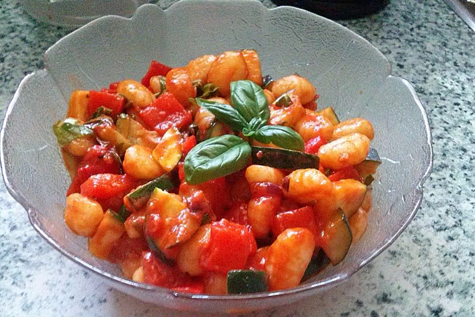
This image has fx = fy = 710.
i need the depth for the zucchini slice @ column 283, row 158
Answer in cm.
33.3 centimeters
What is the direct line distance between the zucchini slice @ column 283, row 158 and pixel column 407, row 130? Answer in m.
0.083 meters
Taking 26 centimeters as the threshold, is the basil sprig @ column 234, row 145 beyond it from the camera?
yes
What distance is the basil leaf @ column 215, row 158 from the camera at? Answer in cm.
31.7 centimeters
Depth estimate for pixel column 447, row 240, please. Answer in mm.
372 millimeters
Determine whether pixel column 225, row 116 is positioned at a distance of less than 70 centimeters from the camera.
yes
